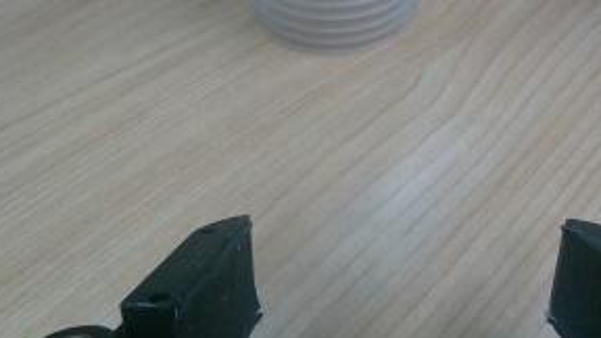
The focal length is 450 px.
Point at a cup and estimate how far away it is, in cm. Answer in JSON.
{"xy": [328, 17], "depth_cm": 15.7}
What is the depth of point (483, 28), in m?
0.183
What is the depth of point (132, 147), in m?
0.151
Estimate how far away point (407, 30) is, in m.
0.182
